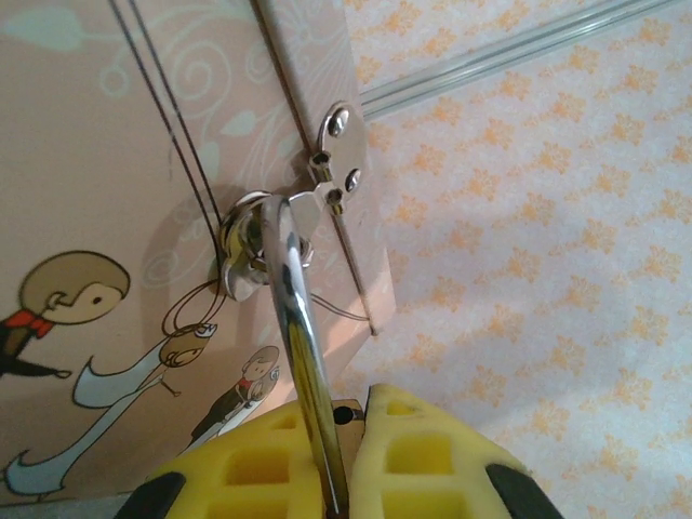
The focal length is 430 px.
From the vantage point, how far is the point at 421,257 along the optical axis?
2.165 feet

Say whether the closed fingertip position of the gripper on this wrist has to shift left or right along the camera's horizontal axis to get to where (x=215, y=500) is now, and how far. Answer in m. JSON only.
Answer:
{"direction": "left", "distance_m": 0.019}

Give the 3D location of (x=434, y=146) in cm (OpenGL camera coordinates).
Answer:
(15.4, 18.9, -70.2)

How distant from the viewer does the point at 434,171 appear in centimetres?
69.2

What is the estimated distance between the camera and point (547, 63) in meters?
0.715

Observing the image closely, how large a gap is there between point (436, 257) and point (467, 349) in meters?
0.145

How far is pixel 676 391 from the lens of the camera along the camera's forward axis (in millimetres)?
574

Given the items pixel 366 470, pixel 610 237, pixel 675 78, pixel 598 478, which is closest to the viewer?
pixel 366 470

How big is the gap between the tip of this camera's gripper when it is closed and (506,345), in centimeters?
58.0

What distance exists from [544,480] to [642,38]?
722 mm

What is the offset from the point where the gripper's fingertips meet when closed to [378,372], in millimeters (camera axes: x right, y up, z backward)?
(55, -129, -529)

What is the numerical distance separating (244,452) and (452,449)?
0.034 metres

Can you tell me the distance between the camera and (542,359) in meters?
0.604

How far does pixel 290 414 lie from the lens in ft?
0.265

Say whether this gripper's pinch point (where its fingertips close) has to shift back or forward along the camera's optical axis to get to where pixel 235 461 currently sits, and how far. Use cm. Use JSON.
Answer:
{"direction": "back", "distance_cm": 2.5}

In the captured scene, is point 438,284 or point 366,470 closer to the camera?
point 366,470

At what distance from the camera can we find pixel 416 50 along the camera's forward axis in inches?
25.76

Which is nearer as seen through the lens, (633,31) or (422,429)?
(422,429)

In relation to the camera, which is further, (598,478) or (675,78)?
(675,78)

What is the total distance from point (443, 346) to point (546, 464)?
0.668ft

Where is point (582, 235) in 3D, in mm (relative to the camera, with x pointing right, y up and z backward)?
(366, 38, -641)

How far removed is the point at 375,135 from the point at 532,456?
0.538m

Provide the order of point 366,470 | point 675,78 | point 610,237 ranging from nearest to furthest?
1. point 366,470
2. point 610,237
3. point 675,78

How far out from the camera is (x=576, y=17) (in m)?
0.695

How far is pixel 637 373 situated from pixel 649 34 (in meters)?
0.561

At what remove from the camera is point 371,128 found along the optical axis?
72.2 centimetres

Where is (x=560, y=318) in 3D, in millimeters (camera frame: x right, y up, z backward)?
(320, -84, -615)
